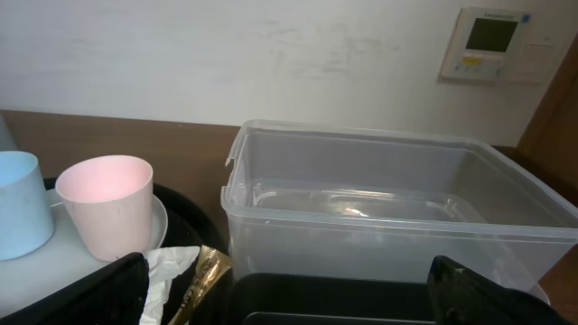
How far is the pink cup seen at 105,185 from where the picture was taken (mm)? 294
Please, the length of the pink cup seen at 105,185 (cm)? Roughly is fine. 10
